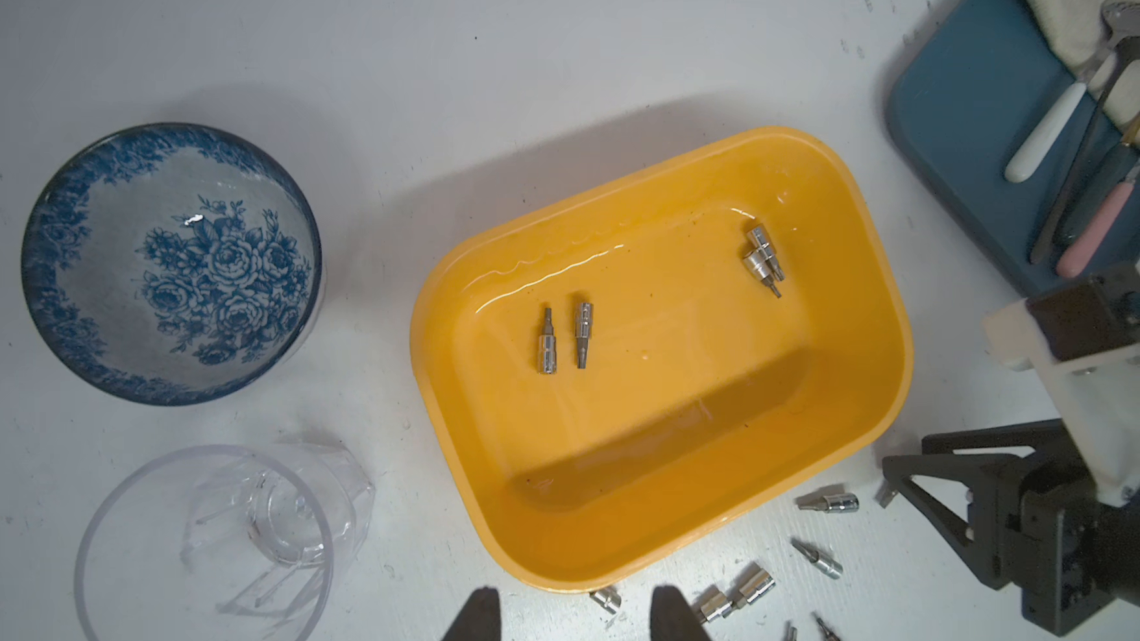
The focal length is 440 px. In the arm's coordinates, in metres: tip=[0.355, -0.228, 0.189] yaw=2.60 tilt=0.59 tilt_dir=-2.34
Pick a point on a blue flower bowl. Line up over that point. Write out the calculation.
Blue flower bowl: pixel (173, 254)
Where the gripper would land: (496, 459)
Gap right in the image ≈ -0.168 m
Gap up in the image ≈ 0.103 m
Image right, in the arm's axes = (cos(yaw), sin(yaw)) = (cos(2.60), sin(2.60)) = (-0.857, 0.516)
Image up, in the arm's axes = (-sin(yaw), cos(yaw)) = (-0.516, -0.857)
Move = gap right · image right + gap up · image up = -0.168 · (-0.857, 0.516) + 0.103 · (-0.516, -0.857) = (0.091, -0.175) m
Goal = tip + move = (0.355, -0.228) + (0.091, -0.175) = (0.446, -0.403) m
Distance to move = √(0.091² + (-0.175)²) = 0.197 m
Lined up before the move (within 0.02 m)? 0.197 ≥ 0.02, so no
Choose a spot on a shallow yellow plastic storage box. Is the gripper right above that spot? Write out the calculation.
Shallow yellow plastic storage box: pixel (735, 387)
Where the gripper would land: (496, 459)
Gap right in the image ≈ 0.156 m
Gap up in the image ≈ 0.039 m
Image right, in the arm's axes = (cos(yaw), sin(yaw)) = (cos(2.60), sin(2.60)) = (-0.857, 0.516)
Image up, in the arm's axes = (-sin(yaw), cos(yaw)) = (-0.516, -0.857)
Move = gap right · image right + gap up · image up = 0.156 · (-0.857, 0.516) + 0.039 · (-0.516, -0.857) = (-0.154, 0.047) m
Goal = tip + move = (0.355, -0.228) + (-0.154, 0.047) = (0.201, -0.181) m
Distance to move = √((-0.154)² + 0.047²) = 0.161 m
Lined up (within 0.02 m)? 0.161 ≥ 0.02, so no
